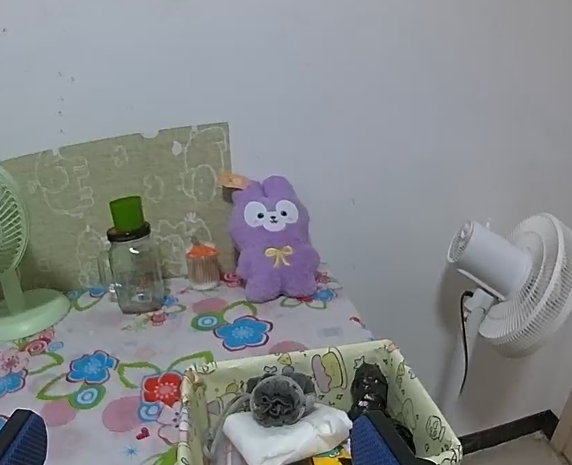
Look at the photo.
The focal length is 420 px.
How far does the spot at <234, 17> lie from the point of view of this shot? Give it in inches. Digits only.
27.1
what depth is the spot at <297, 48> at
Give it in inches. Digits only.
28.5
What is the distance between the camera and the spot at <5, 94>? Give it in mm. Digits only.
634
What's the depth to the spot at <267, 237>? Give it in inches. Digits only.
27.0
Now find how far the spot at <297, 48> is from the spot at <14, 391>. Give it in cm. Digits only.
72.4
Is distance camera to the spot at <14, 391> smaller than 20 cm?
No
